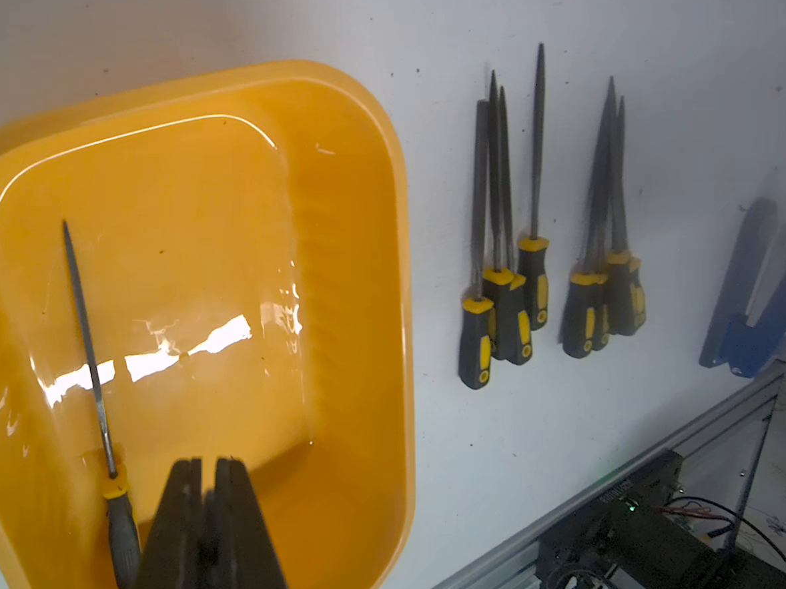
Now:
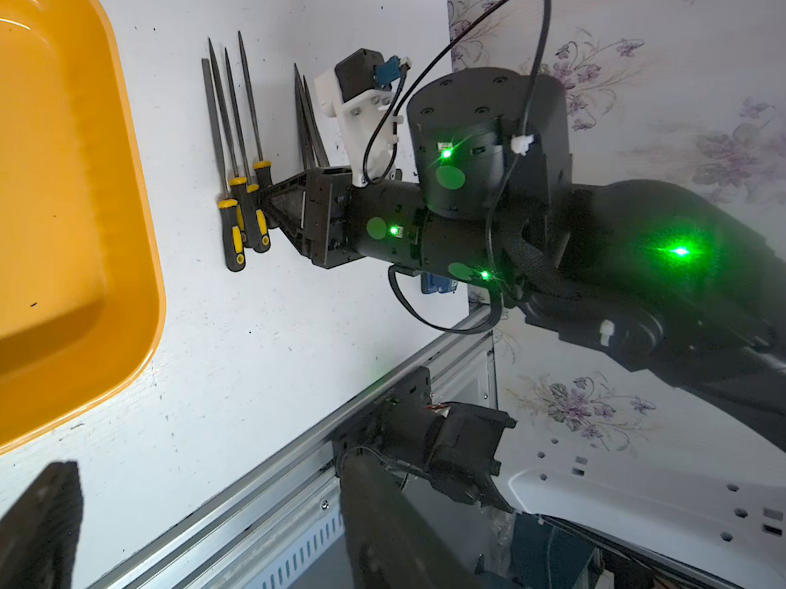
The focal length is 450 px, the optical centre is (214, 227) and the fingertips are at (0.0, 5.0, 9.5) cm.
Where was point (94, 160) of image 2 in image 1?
[324, 293]
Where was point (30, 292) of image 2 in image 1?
[226, 450]
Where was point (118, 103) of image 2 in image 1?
[393, 242]
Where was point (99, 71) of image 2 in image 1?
[367, 198]
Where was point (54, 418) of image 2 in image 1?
out of view
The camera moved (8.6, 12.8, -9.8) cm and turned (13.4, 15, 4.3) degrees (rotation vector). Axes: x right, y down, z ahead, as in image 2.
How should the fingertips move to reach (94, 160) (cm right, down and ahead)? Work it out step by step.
Match in image 1: (324, 293)
Lens distortion: small
Corrected for the turn = (324, 293) rotated by (-13.4, -15, -4.3) degrees = (215, 399)
Parallax in y = 399 - 160 = 239 px
Pixels from centre = 399 - 227 = 172 px
Depth = (focal length * move down - pixels from centre * move ahead) / parallax = (450 * 12.8 - 172 * (-9.8)) / 239 = (5760 - (-1685.6)) / 239 = 7445.6 / 239 = 31.2 cm
Right of the camera ~ -8.4 cm
Down from the camera ~ -4.4 cm
Offset = (right, down, depth) - fingertips = (-8.4, -4.4, 31.2) - (0.0, 5.0, 9.5) = (-8.4, -9.4, 21.7) cm
Would the fingertips close on that exact spot? no
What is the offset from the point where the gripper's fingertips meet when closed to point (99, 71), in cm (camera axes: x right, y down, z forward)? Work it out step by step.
Match in image 1: (367, 198)
Lens distortion: small
Corrected for the turn = (367, 198) rotated by (-13.4, -15, -4.3) degrees = (246, 297)
Parallax in y = 297 - 71 = 226 px
Pixels from centre = 297 - 227 = 70 px
Depth = (focal length * move down - pixels from centre * move ahead) / parallax = (450 * 12.8 - 70 * (-9.8)) / 226 = (5760 - (-686)) / 226 = 6446 / 226 = 28.5 cm
Right of the camera ~ -7.3 cm
Down from the camera ~ -9.3 cm
Offset = (right, down, depth) - fingertips = (-7.3, -9.3, 28.5) - (0.0, 5.0, 9.5) = (-7.3, -14.3, 19.0) cm
Would the fingertips close on that exact spot? no
